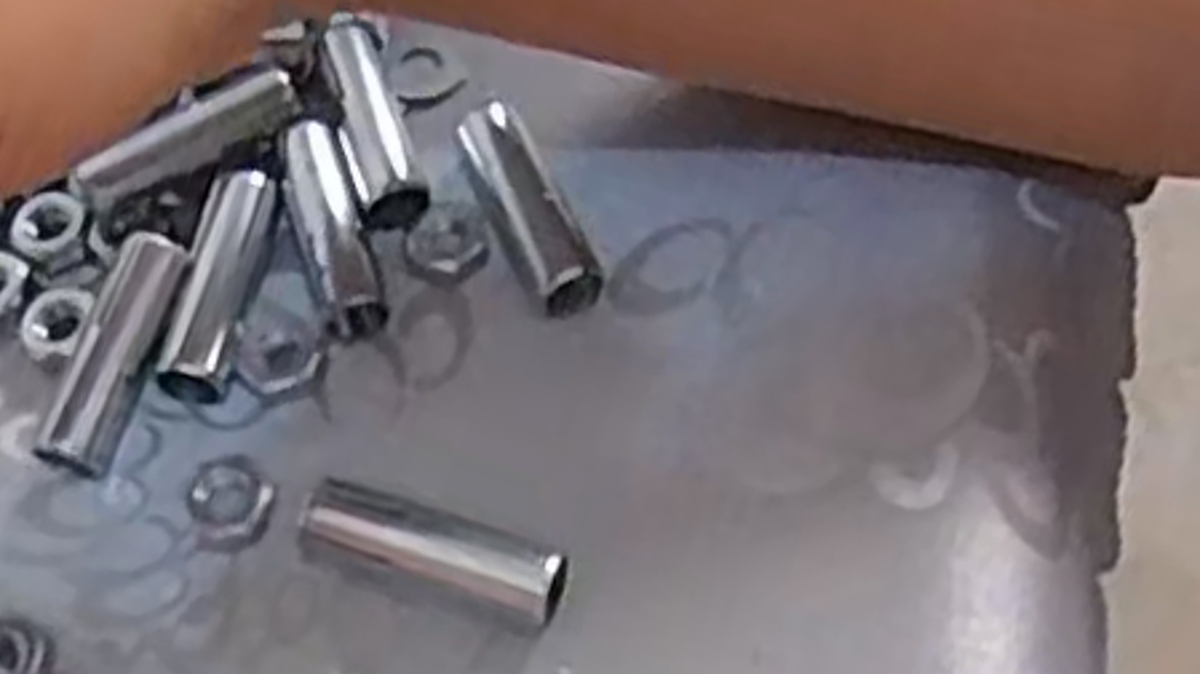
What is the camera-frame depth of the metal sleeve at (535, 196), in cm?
28.0
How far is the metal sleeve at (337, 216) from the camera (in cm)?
27.9
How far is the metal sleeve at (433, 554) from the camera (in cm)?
24.3
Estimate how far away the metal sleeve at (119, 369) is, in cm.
26.8
